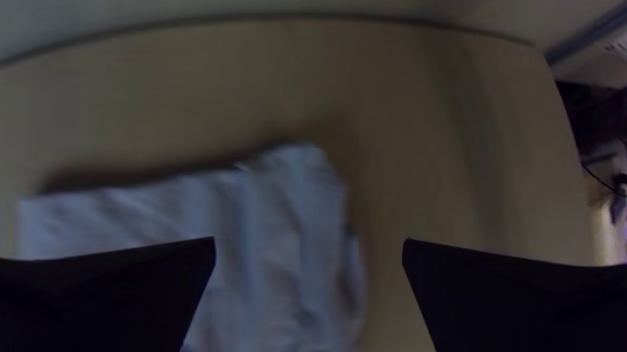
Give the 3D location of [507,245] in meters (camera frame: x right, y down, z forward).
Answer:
(0.285, 0.105, 0.399)

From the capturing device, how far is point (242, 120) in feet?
1.026

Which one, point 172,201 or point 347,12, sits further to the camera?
point 347,12

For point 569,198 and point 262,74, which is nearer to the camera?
point 262,74

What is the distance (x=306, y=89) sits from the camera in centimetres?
34.4

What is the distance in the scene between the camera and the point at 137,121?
27.6cm

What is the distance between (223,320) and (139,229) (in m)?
0.112

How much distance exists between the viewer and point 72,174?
9.61 inches

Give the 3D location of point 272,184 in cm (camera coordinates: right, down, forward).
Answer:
(-3.9, 0.8, 30.4)

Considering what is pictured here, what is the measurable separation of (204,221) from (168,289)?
0.204 m

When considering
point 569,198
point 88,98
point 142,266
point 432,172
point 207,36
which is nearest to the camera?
point 142,266

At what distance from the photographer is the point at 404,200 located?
355mm

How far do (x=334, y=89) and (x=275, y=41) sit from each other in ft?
0.294

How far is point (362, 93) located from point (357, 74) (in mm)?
25

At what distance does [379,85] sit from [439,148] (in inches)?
4.43

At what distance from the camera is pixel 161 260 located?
0.069 m

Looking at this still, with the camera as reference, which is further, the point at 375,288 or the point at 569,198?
the point at 569,198

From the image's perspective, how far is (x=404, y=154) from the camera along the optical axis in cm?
36.8

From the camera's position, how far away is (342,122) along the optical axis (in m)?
0.349

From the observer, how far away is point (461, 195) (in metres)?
0.386

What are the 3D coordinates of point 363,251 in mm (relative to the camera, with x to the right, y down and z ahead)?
(52, 79, 325)

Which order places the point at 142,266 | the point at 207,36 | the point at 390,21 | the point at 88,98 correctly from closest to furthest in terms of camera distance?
the point at 142,266 < the point at 88,98 < the point at 207,36 < the point at 390,21

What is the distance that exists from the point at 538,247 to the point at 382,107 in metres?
0.361
